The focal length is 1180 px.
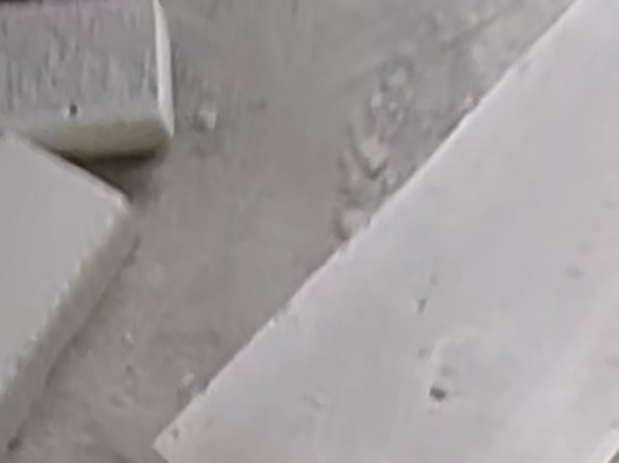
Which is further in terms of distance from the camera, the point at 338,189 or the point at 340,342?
the point at 338,189

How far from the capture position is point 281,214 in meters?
0.84

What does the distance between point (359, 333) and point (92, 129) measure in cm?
23.3

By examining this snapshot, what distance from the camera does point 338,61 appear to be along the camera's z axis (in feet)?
2.84

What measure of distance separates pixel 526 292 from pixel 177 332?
0.25 m

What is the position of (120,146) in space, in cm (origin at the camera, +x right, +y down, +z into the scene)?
(-12.8, -5.8, 80.0)

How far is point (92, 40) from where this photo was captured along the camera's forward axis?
0.81m

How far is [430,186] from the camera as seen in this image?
0.73 m

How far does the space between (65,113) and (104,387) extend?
187 mm

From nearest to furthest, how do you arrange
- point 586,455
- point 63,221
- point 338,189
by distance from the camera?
1. point 586,455
2. point 63,221
3. point 338,189

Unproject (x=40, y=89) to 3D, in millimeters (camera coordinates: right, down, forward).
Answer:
(-182, -96, 796)

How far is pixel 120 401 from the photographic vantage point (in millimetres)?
806

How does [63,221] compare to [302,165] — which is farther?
[302,165]

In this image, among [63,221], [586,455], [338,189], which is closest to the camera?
[586,455]

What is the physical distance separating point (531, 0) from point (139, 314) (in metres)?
0.37

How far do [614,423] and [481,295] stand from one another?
104 millimetres

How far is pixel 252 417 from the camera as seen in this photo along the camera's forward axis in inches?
26.97

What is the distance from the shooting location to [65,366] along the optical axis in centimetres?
80.8

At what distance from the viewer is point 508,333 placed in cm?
69.5

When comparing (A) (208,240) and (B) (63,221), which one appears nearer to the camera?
(B) (63,221)

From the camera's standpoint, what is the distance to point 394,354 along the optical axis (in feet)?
2.29

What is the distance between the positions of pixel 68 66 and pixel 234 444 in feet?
0.95

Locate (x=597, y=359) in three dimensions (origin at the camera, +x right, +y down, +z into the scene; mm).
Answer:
(166, 74, 685)
